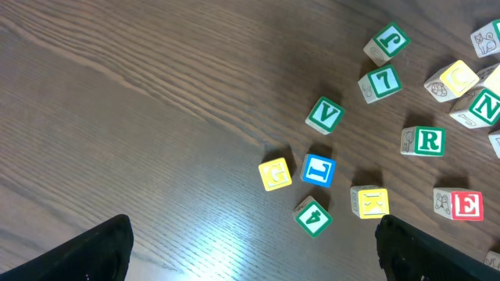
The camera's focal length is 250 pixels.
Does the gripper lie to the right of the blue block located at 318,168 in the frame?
Nope.
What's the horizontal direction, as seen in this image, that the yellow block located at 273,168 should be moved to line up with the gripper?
Left.
